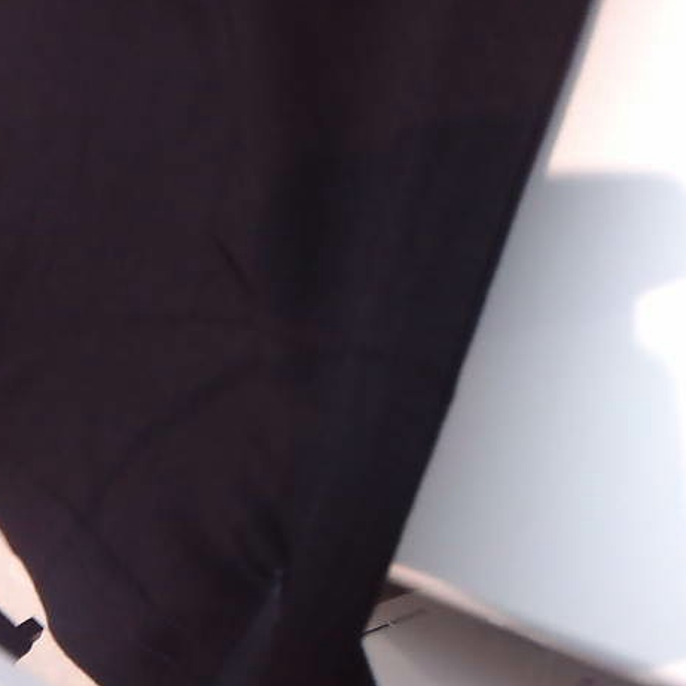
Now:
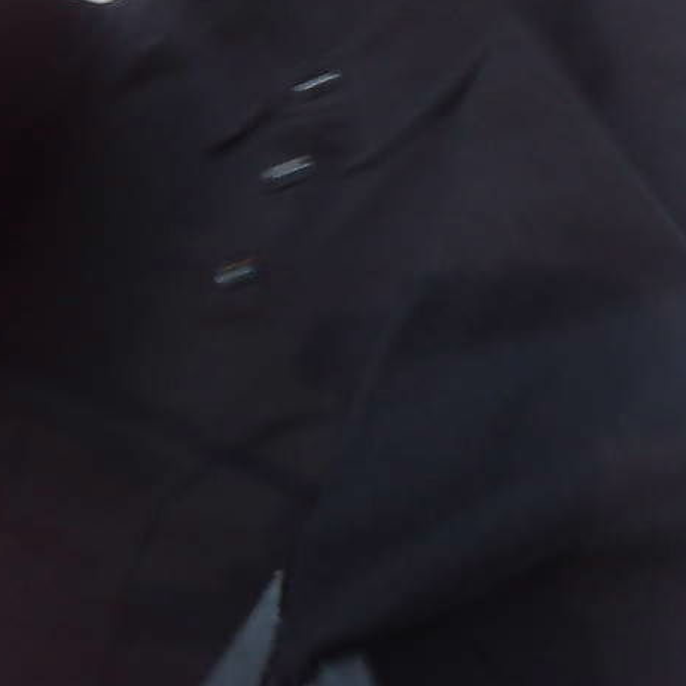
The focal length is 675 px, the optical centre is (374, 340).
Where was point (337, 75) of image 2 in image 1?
out of view
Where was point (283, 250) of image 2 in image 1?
out of view
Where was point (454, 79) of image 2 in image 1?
out of view
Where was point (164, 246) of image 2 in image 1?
out of view
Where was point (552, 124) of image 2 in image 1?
out of view
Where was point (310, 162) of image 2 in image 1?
out of view
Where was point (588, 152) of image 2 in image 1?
out of view
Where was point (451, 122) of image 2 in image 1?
out of view
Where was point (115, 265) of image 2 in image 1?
out of view
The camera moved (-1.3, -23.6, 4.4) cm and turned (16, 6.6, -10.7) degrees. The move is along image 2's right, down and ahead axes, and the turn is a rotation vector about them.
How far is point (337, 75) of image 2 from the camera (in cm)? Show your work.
In image 1: out of view, so can't triangulate
Estimated depth ≈ 29.5 cm
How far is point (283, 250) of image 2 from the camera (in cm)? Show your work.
In image 1: out of view, so can't triangulate
Estimated depth ≈ 27.3 cm
